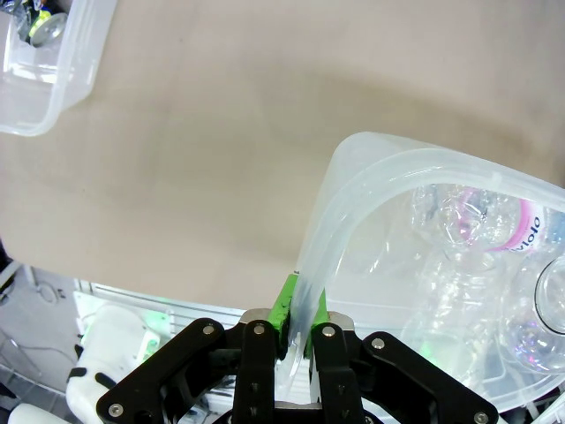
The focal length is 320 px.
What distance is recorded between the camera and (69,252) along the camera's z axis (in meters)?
0.393

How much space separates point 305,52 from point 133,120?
195 millimetres

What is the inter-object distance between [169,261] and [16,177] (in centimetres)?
26.3

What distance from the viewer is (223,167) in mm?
341

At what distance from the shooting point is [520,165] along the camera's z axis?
33.6cm

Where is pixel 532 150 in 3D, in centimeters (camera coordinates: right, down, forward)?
(33.2, -8.8, 32.6)

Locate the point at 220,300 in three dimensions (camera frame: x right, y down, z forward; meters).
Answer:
(-0.086, 0.116, 0.426)

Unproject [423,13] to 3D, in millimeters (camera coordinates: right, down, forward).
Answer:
(146, -210, 262)

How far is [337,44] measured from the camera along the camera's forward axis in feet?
0.925

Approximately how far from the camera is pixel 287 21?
10.70 inches

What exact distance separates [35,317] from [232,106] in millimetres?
2312

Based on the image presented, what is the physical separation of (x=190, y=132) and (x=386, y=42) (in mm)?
225

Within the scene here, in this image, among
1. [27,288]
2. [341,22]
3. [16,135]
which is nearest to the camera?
[341,22]

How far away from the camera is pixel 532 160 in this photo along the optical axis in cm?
33.2

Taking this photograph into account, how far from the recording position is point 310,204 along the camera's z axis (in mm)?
361

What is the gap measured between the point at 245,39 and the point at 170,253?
270 mm

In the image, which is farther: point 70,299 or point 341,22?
point 70,299

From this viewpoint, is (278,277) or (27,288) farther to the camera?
(27,288)

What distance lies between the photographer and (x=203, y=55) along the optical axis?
0.286 metres

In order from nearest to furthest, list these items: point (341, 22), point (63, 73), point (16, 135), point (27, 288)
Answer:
point (63, 73) → point (341, 22) → point (16, 135) → point (27, 288)

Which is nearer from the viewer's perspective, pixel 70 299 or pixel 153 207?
pixel 153 207

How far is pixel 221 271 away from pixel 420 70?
33.7cm

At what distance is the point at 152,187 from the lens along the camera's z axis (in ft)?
1.149
